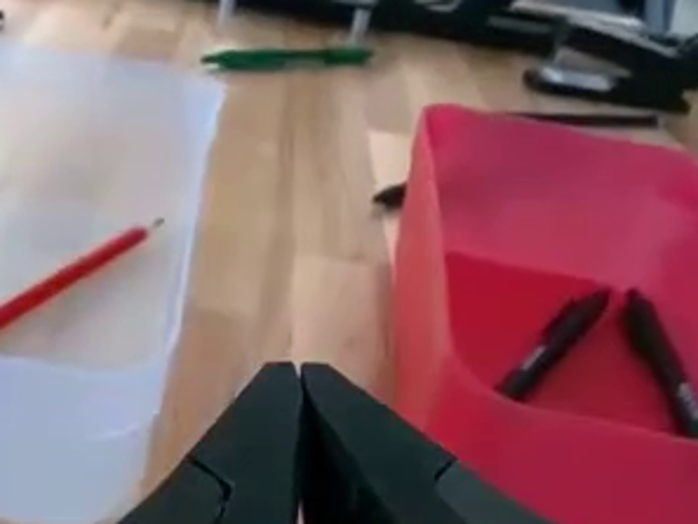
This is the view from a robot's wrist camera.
What's the depth to the spot at (x=109, y=252) (cm)?
Answer:
About 30.0 cm
Camera-to-spot at (x=377, y=198) range (cm)?
Answer:
About 39.5 cm
Which one is less deep in the scene, the spot at (x=125, y=109) or the spot at (x=240, y=360)?
Answer:
The spot at (x=240, y=360)
How far off is the spot at (x=109, y=252) from the spot at (x=48, y=186) (cm)?
Answer:
About 6.5 cm
the depth at the spot at (x=612, y=153) (cm)?
Answer:
About 36.1 cm
Can you measure the spot at (x=125, y=109) to the spot at (x=240, y=360) (cm)?
Answer:
About 12.5 cm
Depth to the spot at (x=52, y=57), please. Measure in cm.
Answer:
About 30.5 cm
i need the depth for the spot at (x=48, y=186)
Measure in cm.
Answer:
About 33.8 cm
